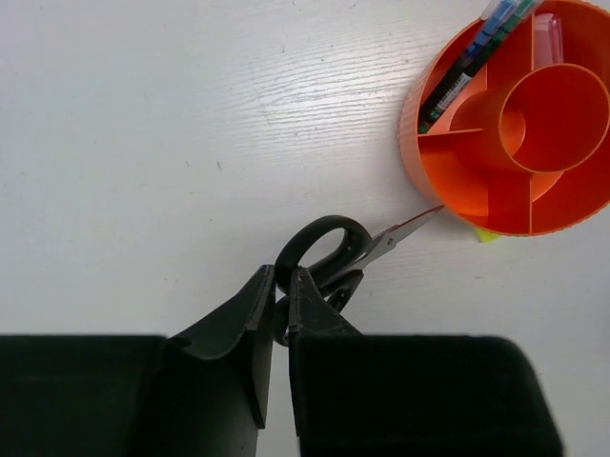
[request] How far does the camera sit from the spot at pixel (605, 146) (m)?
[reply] around 0.263 metres
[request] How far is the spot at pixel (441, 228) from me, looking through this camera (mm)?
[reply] around 351 millimetres
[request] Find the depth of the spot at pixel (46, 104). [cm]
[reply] around 36.3 centimetres
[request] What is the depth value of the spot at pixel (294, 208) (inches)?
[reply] around 14.2 inches
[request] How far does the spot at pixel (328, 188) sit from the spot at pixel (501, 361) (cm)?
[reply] around 32.4 centimetres
